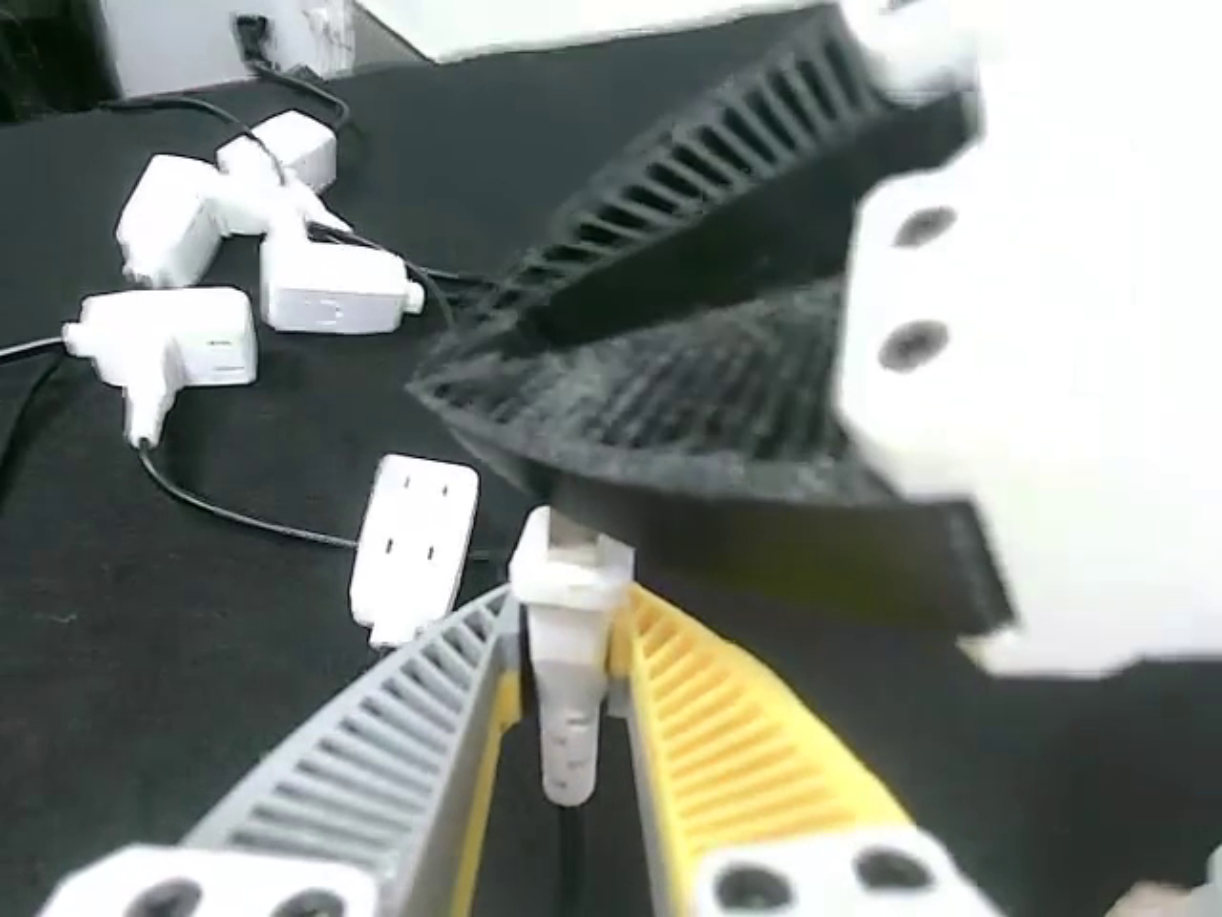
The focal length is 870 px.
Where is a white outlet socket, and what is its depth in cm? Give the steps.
Position in the image: (417, 545)
Opposite edges: (358, 543), (463, 565)
Size in pixels = √((463 − 358)² + (565 − 543)²) = 107 px
Physical size ≈ 3.3 cm
Distance from the camera = focal length × physical size / size in pixels = 870 × 3.3 / 107 = 26.8 cm
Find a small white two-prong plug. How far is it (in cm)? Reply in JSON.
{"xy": [564, 660], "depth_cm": 11.9}
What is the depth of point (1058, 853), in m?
0.260
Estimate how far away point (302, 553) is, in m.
0.291
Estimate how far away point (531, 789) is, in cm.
24.9
